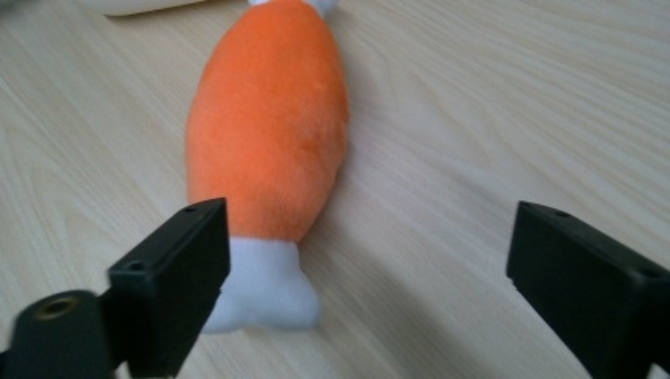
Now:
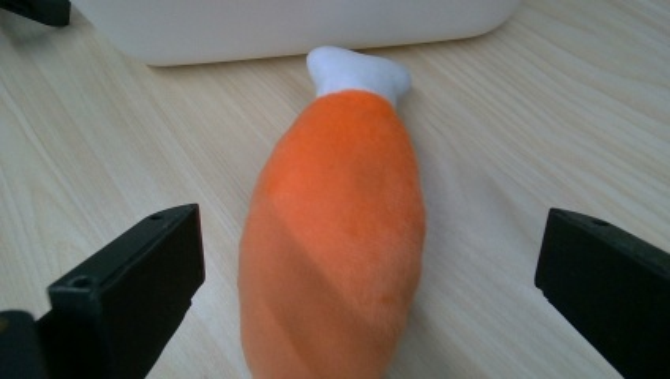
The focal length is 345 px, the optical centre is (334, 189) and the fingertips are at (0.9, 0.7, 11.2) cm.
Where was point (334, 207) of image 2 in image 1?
[257, 74]
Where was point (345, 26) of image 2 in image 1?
out of view
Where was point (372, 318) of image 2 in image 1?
[293, 160]
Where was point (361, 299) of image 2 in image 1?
[282, 143]
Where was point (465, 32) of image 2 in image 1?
out of view
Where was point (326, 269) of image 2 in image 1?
[251, 121]
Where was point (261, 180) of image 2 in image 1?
[202, 73]
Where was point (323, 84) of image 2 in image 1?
[256, 0]
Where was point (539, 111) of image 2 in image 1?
[457, 18]
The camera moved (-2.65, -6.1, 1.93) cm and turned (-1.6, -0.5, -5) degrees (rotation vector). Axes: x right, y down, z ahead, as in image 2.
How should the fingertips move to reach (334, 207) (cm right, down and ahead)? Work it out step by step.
Match in image 1: (257, 74)
Lens distortion: small
Corrected for the turn = (257, 74) rotated by (1.6, 0.5, 5) degrees = (270, 57)
Shift in y = 57 − 207 = -150 px
Pixels from centre = 57 − 189 = -132 px
Depth = (focal length × move down − pixels from centre × move ahead) / shift = (345 × (-6.1) − (-132) × 1.93) / (-150) = (-2104.5 − (-254.76)) / (-150) = -1849.74 / (-150) = 12.3 cm
Right of the camera = (x − centre x) × depth / focal length = (334 − 334) × 12.3 / 345 = 0.0 cm
Down from the camera = (y − centre y) × depth / focal length = (207 − 189) × 12.3 / 345 = 0.6 cm
From the fingertips = (right, down, depth) − fingertips = (0.0, 0.6, 12.3) − (0.9, 0.7, 11.2) = (-0.9, -0.1, 1.1) cm
Would the fingertips close on that exact spot? maybe
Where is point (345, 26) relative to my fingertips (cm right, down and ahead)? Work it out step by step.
Match in image 1: out of view, so can't triangulate
Depth by eye ≈ 18.4 cm
Right of the camera = (x − centre x) × depth / focal length = (345 − 334) × 18.4 / 345 = 0.6 cm
Down from the camera = (y − centre y) × depth / focal length = (26 − 189) × 18.4 / 345 = -8.7 cm
From the fingertips = (right, down, depth) − fingertips = (0.6, -8.7, 18.4) − (0.9, 0.7, 11.2) = (-0.3, -9.4, 7.2) cm
Would the fingertips close on that exact spot? no
